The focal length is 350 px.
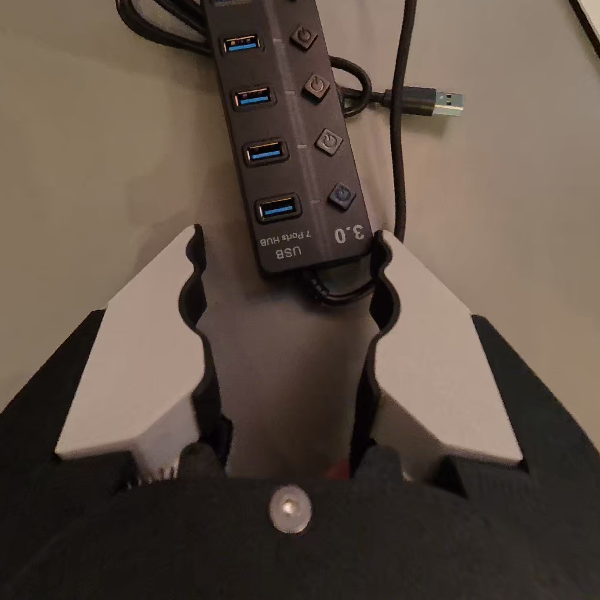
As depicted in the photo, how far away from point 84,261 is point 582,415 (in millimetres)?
214

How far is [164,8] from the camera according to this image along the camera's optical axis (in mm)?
152

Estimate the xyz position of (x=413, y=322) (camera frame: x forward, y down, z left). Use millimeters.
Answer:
(89, 5, -28)

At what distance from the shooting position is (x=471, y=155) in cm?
16.5

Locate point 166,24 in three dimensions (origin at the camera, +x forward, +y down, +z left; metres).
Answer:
(0.163, -0.140, 0.067)

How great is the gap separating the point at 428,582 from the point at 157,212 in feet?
0.488

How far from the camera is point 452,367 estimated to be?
7.9 centimetres

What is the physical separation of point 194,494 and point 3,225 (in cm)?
15.6

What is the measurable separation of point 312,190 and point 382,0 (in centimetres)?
13.1

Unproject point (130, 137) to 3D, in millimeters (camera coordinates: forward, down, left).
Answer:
(154, -76, 79)

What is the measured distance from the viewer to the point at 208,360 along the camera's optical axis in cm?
7.7

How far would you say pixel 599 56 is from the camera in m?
0.177

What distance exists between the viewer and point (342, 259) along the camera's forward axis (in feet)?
0.438

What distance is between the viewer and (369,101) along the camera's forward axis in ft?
0.536

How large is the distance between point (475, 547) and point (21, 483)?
0.067m

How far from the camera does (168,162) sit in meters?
0.154

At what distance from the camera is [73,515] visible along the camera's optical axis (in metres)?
0.054

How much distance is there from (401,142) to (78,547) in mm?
175
